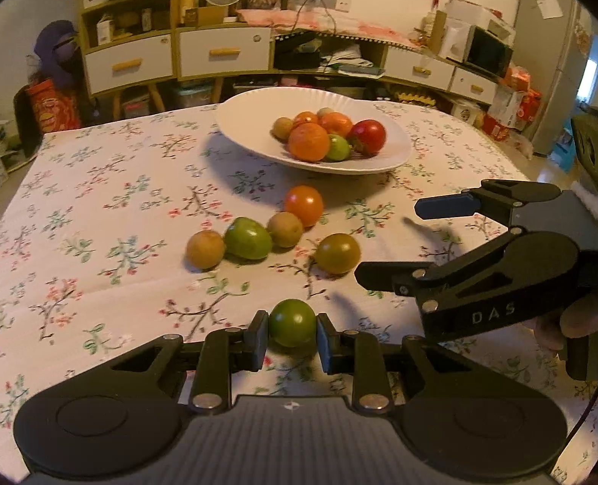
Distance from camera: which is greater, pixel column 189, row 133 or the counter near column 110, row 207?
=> pixel column 189, row 133
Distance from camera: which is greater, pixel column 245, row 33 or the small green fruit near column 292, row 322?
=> pixel column 245, row 33
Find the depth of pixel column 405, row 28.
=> 117.2 centimetres
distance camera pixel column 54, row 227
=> 19.2 centimetres
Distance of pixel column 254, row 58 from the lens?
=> 95.2 centimetres
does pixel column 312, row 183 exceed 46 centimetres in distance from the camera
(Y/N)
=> N
